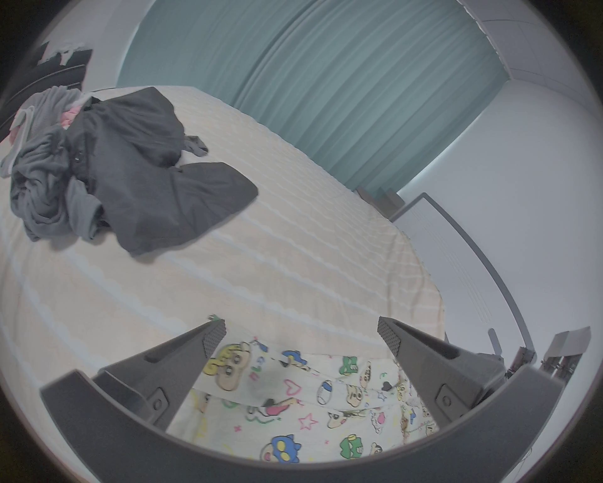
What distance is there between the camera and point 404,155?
51.47 inches

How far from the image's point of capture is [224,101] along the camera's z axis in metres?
1.03

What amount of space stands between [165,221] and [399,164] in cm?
182.5

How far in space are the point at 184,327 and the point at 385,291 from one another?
55.5 cm

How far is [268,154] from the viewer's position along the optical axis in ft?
2.04

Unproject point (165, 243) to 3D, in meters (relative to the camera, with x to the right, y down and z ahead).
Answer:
(-0.167, 0.002, 0.164)

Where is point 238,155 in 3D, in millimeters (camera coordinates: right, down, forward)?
(-199, -272, 460)

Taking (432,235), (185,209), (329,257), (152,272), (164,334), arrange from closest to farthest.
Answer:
(164,334)
(152,272)
(185,209)
(329,257)
(432,235)

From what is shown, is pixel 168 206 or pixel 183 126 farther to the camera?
pixel 183 126

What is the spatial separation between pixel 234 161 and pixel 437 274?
1.26 metres

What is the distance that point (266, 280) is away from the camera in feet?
0.84

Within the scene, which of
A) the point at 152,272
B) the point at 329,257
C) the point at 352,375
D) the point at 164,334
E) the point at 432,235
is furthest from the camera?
the point at 432,235

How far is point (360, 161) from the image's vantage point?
4.541 feet

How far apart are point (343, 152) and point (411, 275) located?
3.915 ft

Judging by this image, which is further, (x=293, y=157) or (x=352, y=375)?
(x=293, y=157)

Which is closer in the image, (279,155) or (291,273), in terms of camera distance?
(291,273)

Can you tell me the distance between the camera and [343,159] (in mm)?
1388

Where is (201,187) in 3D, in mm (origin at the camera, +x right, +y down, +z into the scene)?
(-164, -89, 233)

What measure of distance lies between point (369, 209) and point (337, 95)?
0.97 metres

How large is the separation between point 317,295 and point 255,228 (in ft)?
0.59

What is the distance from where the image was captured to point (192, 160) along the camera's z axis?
1.026 ft

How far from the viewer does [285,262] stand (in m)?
0.31

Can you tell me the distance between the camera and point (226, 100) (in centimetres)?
102.8
